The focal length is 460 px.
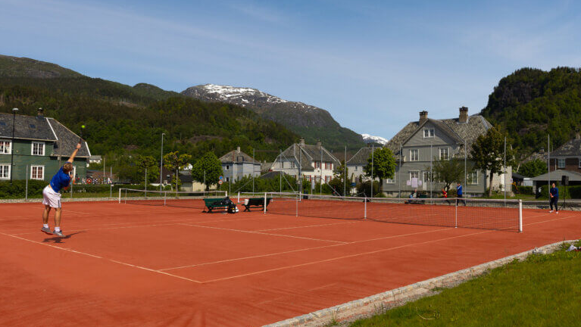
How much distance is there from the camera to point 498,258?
1144 centimetres

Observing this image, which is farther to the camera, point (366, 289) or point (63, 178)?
point (63, 178)

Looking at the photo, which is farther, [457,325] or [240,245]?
[240,245]

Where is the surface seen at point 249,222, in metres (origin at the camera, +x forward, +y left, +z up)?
(22.88, 1.97, -2.90)

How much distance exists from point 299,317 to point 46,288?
197 inches

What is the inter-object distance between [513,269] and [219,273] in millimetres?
6037

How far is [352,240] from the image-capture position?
52.0ft

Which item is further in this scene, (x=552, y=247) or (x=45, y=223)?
(x=45, y=223)

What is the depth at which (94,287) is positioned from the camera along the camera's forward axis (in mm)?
8731

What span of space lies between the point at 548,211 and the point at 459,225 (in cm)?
1365

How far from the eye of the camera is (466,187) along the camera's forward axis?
5185 cm

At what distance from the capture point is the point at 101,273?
9.95 metres

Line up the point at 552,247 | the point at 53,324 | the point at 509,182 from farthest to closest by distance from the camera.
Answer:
the point at 509,182
the point at 552,247
the point at 53,324

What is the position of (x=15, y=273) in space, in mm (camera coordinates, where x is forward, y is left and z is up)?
(10017, 5657, -2273)

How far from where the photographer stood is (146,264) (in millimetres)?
11099

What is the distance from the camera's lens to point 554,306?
5643 mm

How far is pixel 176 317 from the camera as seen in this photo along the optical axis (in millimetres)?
6814

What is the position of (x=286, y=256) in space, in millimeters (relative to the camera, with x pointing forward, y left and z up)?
(12256, 85, -2453)

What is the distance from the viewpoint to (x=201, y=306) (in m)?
7.42

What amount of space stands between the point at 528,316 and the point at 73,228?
18.5 m

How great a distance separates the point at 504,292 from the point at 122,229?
1597cm

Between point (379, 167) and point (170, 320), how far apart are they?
48.8 metres

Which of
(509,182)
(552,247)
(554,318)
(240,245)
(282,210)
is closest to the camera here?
(554,318)
